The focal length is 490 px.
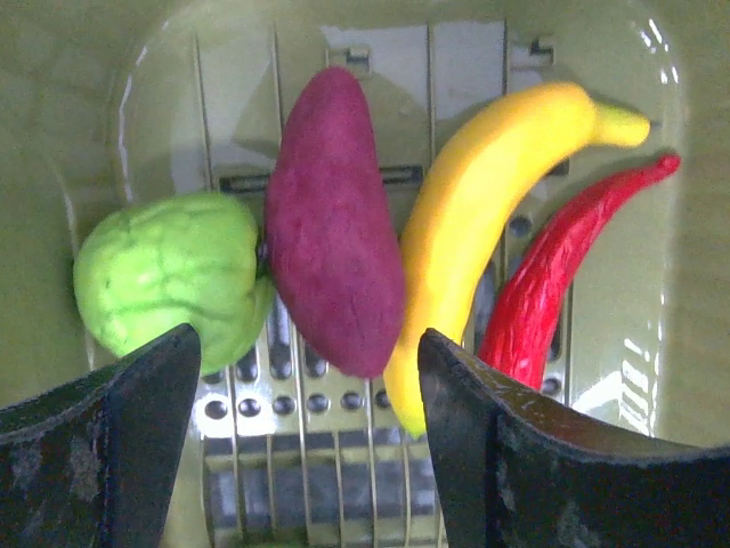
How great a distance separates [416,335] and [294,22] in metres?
0.13

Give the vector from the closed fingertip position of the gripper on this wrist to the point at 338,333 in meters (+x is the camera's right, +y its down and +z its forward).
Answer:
(0.008, 0.002, 0.019)

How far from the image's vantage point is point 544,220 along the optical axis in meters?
0.22

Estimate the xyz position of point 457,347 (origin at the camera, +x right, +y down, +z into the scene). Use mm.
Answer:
(23, 18, 123)

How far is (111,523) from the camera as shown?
0.09m

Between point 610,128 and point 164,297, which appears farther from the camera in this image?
point 610,128

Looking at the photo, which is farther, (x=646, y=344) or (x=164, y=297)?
(x=646, y=344)

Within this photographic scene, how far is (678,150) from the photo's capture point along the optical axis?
0.22 meters

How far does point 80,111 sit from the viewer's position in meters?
0.17

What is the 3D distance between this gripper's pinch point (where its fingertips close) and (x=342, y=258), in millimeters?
30

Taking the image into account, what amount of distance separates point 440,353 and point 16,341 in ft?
0.40

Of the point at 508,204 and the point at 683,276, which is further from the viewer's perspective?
the point at 683,276

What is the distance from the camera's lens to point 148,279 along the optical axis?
14.6 cm

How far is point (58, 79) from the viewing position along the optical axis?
0.499 ft

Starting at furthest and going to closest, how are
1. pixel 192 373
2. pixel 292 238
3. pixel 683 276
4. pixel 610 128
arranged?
pixel 683 276
pixel 610 128
pixel 292 238
pixel 192 373

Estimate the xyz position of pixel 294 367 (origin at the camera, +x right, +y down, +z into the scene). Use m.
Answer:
(-0.033, 0.043, 0.227)

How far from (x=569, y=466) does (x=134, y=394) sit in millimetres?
79

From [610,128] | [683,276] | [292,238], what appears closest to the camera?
[292,238]

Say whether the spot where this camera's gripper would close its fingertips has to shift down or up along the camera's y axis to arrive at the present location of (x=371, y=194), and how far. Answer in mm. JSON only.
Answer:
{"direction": "up", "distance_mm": 46}

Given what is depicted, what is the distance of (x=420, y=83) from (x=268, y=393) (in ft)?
0.50

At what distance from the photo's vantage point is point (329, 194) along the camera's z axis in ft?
0.55

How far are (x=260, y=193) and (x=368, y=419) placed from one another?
0.382 feet

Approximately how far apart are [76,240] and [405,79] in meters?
0.14

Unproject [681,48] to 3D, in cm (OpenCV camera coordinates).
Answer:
(12.8, -9.2, 20.9)

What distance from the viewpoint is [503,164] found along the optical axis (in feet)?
0.59

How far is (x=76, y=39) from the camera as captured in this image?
15.3cm

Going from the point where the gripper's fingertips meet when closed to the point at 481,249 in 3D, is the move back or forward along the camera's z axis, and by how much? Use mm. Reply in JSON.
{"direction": "forward", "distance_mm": 38}
